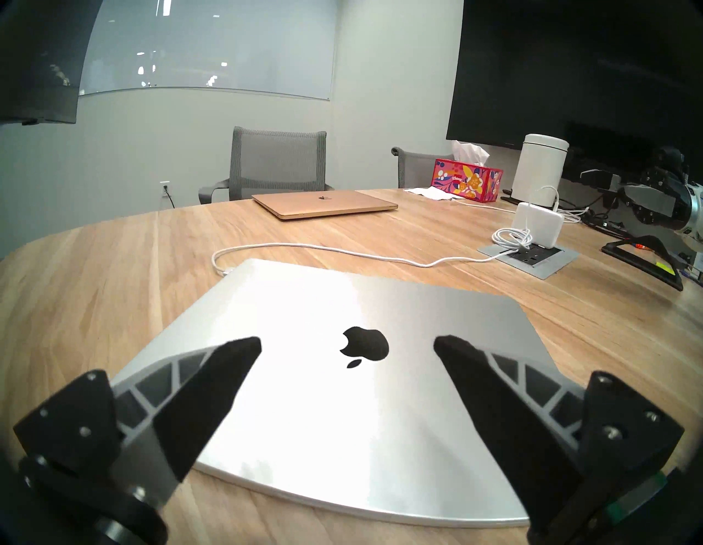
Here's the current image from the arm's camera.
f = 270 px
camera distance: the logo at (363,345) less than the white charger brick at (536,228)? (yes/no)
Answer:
yes
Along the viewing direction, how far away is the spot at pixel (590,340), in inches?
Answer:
9.8 in
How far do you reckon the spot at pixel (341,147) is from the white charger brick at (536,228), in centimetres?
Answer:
215.5 cm
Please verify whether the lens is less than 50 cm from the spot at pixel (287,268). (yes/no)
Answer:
yes
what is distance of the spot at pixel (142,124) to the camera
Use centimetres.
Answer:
161.0 cm
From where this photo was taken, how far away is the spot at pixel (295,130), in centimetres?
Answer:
226.3 cm
